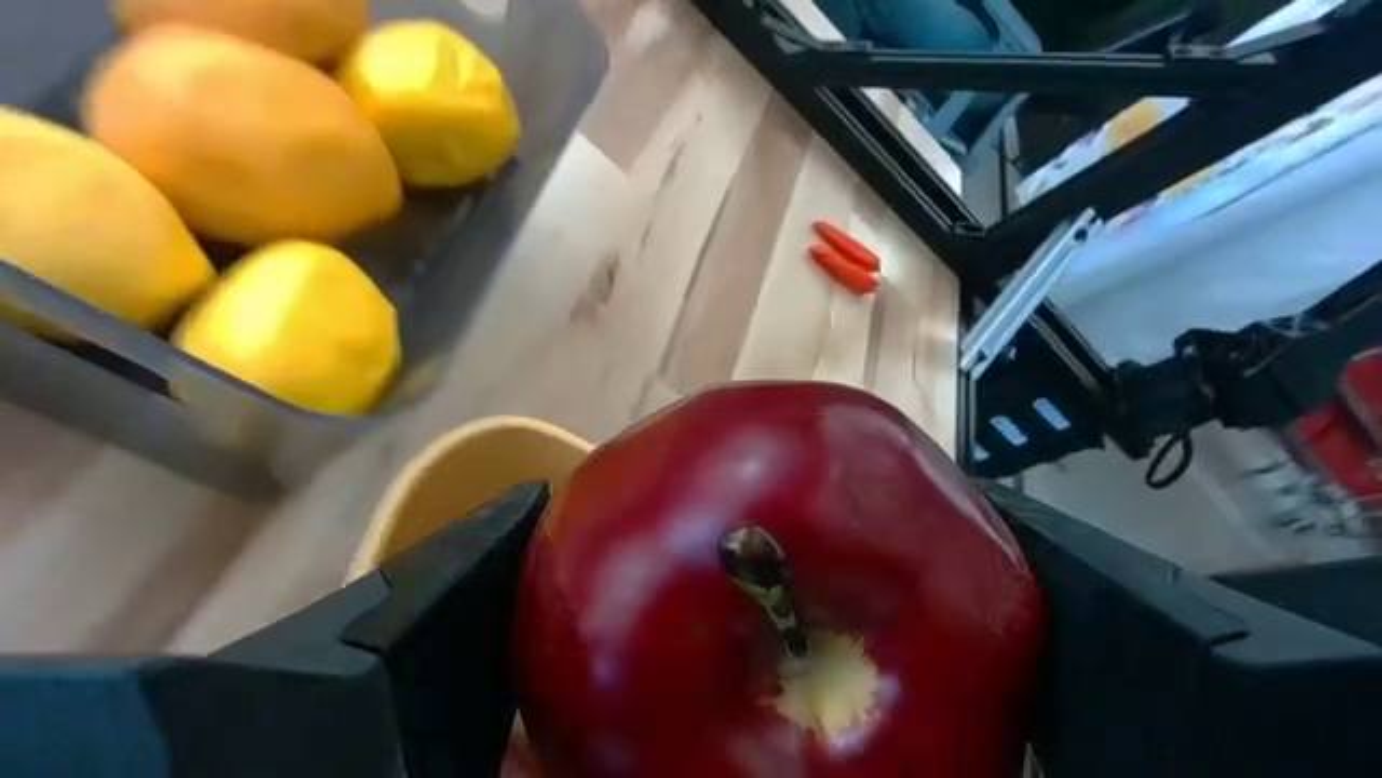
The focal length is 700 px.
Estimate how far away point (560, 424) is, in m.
0.281
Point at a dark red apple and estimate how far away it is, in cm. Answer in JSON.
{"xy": [780, 595], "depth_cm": 7.1}
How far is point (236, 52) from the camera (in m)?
0.192
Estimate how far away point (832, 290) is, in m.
0.455
